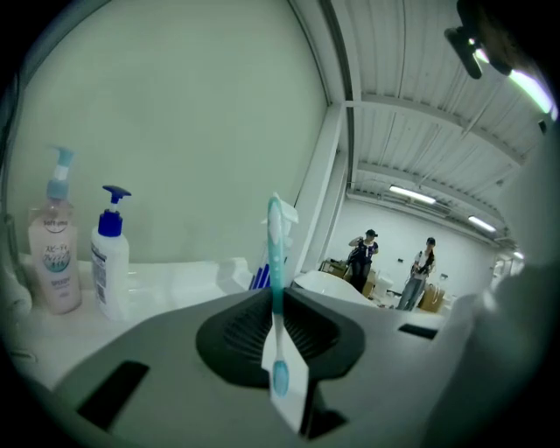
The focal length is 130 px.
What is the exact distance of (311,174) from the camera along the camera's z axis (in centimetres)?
122.9

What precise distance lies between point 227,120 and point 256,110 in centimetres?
19.5

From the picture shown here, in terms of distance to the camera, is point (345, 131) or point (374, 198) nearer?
point (345, 131)

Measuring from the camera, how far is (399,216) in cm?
319.5

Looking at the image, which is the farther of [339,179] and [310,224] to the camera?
[339,179]

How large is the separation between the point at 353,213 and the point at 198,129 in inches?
169.87

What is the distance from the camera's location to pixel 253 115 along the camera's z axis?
0.516 meters

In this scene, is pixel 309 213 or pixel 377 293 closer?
pixel 309 213

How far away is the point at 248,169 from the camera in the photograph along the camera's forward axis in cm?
62.1

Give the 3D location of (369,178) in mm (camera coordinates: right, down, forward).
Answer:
(2375, -1200, 2905)

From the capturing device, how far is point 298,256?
1.171 m

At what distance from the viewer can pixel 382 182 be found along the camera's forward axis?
9.252 ft

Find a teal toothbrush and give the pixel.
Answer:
(275, 254)

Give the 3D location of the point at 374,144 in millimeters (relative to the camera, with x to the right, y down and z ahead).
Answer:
(1819, -1507, 1943)

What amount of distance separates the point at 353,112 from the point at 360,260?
8.412 feet

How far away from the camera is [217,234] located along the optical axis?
1.911 ft

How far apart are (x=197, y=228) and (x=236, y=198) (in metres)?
0.234

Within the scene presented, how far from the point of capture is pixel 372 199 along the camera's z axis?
3.449m
